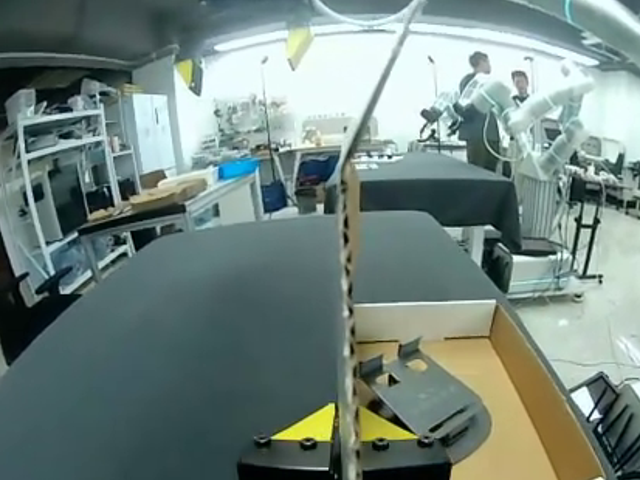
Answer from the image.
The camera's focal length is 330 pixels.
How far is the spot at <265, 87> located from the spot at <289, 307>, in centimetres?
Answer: about 466.4 centimetres
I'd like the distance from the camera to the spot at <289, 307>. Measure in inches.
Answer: about 15.0 inches
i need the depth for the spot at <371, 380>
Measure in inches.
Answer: about 8.5 inches
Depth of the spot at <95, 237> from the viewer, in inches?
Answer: about 55.8 inches
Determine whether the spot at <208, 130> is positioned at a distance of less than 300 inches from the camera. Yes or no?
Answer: yes
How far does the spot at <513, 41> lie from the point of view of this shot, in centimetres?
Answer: about 356.6 centimetres
